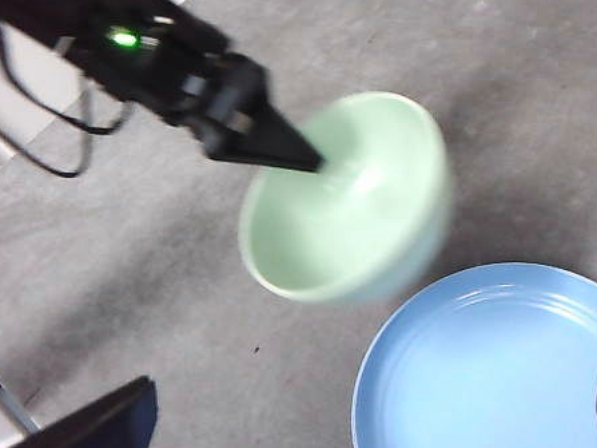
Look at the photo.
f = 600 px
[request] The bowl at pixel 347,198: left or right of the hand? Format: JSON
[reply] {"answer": "left"}
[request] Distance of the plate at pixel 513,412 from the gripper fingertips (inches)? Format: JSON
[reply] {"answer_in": 11.4}
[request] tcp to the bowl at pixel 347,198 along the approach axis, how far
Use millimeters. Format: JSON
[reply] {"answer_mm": 310}
